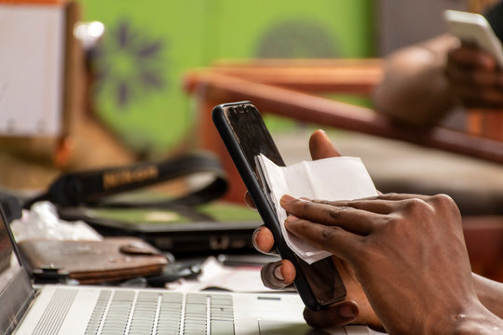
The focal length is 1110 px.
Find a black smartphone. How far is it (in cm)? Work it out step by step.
Pixel: (244, 154)
Edges: (225, 103), (326, 306)
Size in the image = sqrt((326 - 225)^2 + (306 - 103)^2) = 227 px
Real size: about 14.9 cm
Distance = focal length * real size / size in the image = 1110 * 14.9 / 227 = 72.9 cm
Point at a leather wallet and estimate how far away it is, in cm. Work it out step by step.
Pixel: (93, 258)
Edges: (22, 256), (166, 261)
Size in the image = sqrt((166 - 22)^2 + (261 - 256)^2) = 144 px
Real size: about 11.4 cm
Distance = focal length * real size / size in the image = 1110 * 11.4 / 144 = 87.9 cm
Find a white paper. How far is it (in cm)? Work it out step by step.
Pixel: (315, 188)
Edges: (275, 208), (364, 167)
Size in the image = sqrt((364 - 275)^2 + (208 - 167)^2) = 98 px
Real size: about 6.6 cm
Distance = focal length * real size / size in the image = 1110 * 6.6 / 98 = 74.8 cm
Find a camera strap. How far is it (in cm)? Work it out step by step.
Pixel: (137, 180)
Edges: (25, 202), (224, 174)
Size in the image = sqrt((224 - 25)^2 + (202 - 174)^2) = 201 px
Real size: about 22.2 cm
Distance = focal length * real size / size in the image = 1110 * 22.2 / 201 = 122.6 cm
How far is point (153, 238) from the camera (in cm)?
104.1
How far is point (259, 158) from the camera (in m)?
0.740
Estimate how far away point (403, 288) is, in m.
0.663
